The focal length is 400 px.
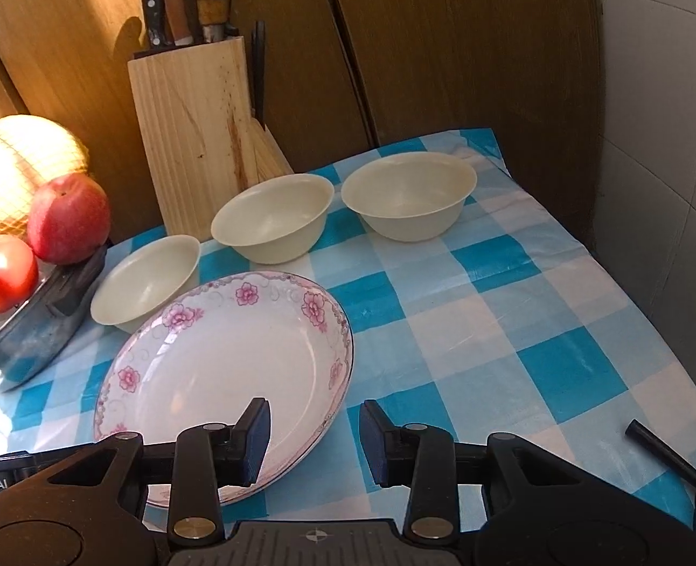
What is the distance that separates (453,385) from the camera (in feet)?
0.76

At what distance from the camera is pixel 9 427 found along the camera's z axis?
0.28 meters

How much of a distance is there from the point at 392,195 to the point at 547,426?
24.9cm

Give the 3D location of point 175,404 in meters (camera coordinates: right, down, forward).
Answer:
(-0.121, 0.084, 0.256)

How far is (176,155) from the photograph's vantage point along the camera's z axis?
365 mm

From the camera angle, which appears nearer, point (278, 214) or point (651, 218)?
point (278, 214)

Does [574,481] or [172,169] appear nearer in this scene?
[574,481]

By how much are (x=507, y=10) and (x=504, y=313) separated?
39.3 centimetres

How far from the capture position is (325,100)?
0.44 metres

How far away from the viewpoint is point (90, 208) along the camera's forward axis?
29.8 centimetres

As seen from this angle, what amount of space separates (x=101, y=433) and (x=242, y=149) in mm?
289

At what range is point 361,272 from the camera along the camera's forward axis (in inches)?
12.92

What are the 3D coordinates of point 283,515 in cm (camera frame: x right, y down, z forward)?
(-3.3, 12.5, 18.9)

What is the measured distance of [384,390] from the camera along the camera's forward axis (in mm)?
241

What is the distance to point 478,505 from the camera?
0.17 m

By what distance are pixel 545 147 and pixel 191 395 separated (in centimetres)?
56.2

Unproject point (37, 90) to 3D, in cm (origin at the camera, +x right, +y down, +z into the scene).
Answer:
(-35.5, -23.9, 32.8)

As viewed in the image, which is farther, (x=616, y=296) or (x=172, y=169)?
(x=172, y=169)

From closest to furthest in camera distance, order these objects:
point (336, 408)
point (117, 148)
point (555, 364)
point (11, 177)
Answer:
point (336, 408)
point (555, 364)
point (11, 177)
point (117, 148)

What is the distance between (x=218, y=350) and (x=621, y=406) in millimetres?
277

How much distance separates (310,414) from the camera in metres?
0.23

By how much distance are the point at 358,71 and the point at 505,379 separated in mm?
367

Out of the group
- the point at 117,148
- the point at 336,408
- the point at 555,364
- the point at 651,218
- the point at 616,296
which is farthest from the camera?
the point at 651,218
